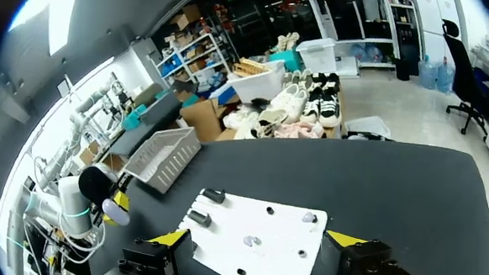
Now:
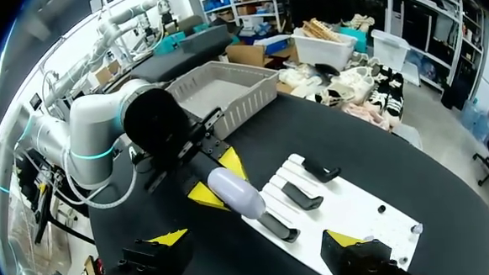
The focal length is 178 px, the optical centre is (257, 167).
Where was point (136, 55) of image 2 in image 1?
[111, 133]
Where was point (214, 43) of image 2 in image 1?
[167, 110]
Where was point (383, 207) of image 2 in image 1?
[270, 208]
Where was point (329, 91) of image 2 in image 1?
[260, 122]
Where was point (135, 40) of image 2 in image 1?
[107, 119]
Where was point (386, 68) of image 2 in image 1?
[316, 75]
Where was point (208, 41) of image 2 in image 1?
[162, 110]
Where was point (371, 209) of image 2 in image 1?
[261, 213]
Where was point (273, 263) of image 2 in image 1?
[191, 270]
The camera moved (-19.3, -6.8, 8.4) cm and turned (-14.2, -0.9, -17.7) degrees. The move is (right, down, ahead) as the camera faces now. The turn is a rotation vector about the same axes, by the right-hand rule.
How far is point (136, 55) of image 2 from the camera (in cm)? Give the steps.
Same point in image 1: (111, 133)
Lens distortion: too large to triangulate
Estimated depth ≈ 211.2 cm
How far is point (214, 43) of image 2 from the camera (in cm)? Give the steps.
Same point in image 1: (167, 110)
Lens distortion: too large to triangulate
Estimated depth ≈ 107.8 cm
